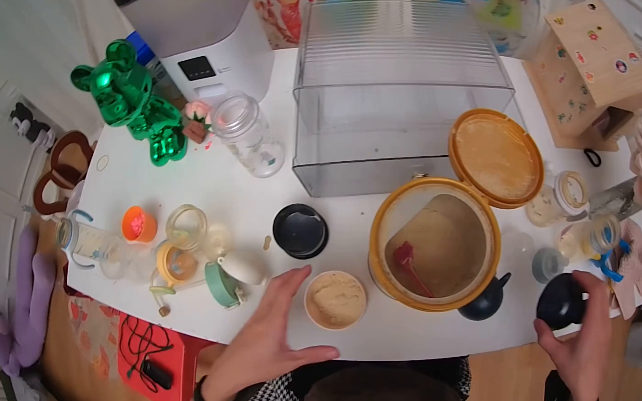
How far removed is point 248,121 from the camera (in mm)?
332

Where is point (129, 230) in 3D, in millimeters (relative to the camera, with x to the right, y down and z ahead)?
(-353, 58, 424)

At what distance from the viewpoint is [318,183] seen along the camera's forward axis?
17.21 inches

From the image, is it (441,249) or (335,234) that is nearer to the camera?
(441,249)

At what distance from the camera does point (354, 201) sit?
419 mm

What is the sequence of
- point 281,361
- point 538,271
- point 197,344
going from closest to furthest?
point 281,361 < point 538,271 < point 197,344

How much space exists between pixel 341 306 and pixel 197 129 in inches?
15.20

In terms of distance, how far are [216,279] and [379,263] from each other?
223mm

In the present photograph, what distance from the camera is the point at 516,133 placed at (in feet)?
0.940

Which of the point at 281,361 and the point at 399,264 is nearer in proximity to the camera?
the point at 281,361

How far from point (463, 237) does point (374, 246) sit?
0.158m

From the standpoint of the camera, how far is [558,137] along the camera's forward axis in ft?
1.269

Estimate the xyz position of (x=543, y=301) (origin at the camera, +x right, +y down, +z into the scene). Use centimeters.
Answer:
(25.2, 12.1, 23.1)

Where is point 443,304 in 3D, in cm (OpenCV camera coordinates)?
(10.9, 9.6, 22.3)

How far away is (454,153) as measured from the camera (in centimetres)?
27.0

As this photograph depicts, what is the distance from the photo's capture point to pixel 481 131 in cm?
29.0

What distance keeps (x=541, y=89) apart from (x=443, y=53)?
24.4 centimetres

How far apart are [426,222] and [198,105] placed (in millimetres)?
444

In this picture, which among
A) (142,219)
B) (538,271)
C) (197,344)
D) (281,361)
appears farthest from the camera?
(197,344)

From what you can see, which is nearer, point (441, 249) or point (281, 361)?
point (281, 361)

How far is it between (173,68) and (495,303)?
63.5cm

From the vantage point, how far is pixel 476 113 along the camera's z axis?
11.52 inches

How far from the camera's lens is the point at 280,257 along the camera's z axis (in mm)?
414
